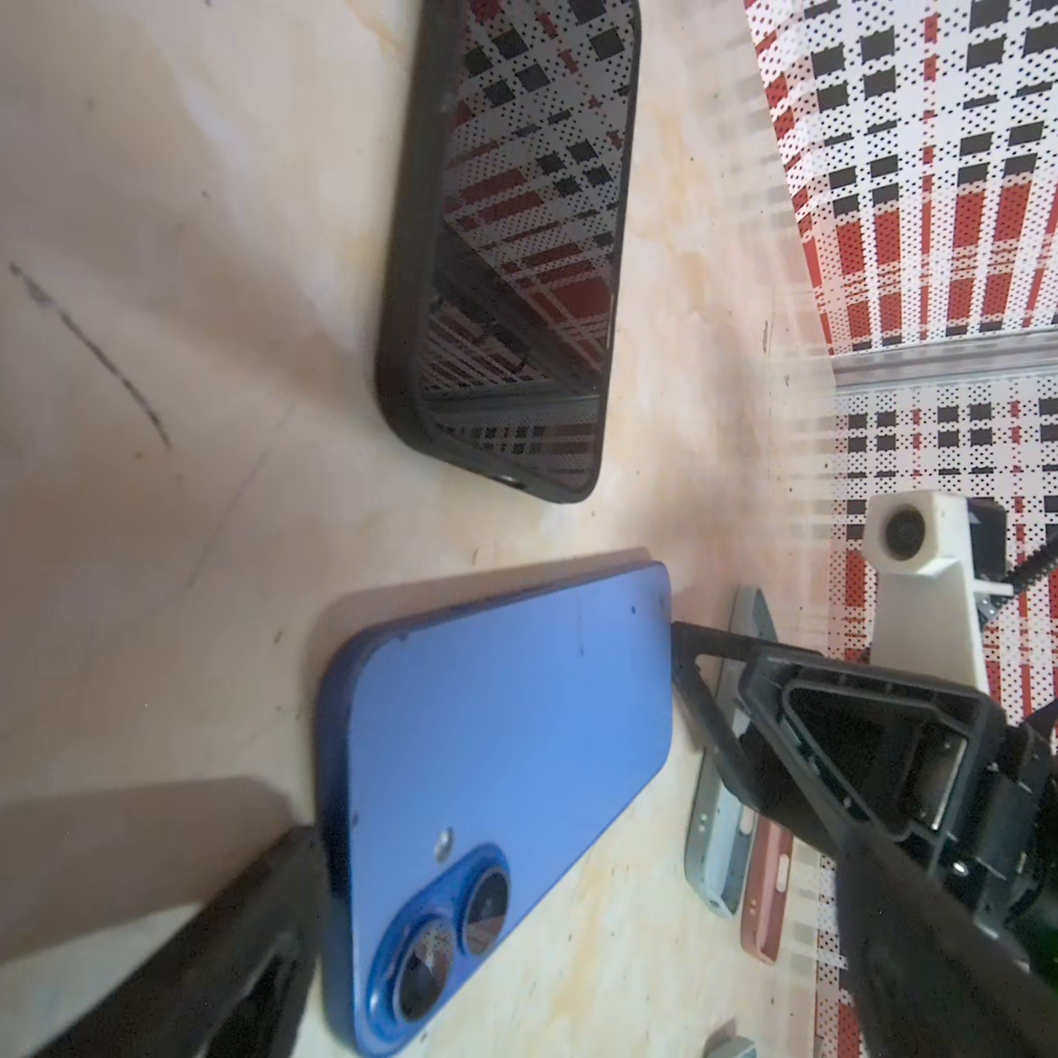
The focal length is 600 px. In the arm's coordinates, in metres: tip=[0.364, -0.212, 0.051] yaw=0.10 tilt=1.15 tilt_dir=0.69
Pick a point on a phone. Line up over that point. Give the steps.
Phone: at (519, 119)
Spot straight below the gripper: (417, 826)
Offset right in the picture ~ 0.018 m
Offset up in the picture ~ 0.136 m
Picture right, in the arm's axes = (cos(yaw), sin(yaw)) = (cos(0.10), sin(0.10)) = (0.995, 0.100)
Picture up, in the arm's axes = (-sin(yaw), cos(yaw)) = (-0.100, 0.995)
Move = offset right * picture right + offset up * picture up = 0.018 * (0.995, 0.100) + 0.136 * (-0.100, 0.995) = (0.004, 0.137) m
Target = tip + move = (0.364, -0.212) + (0.004, 0.137) = (0.368, -0.075) m
Distance to move = sqrt(0.004**2 + 0.137**2) = 0.137 m
Lined up before the move (within 0.02 m)? 0.137 >= 0.02, so no
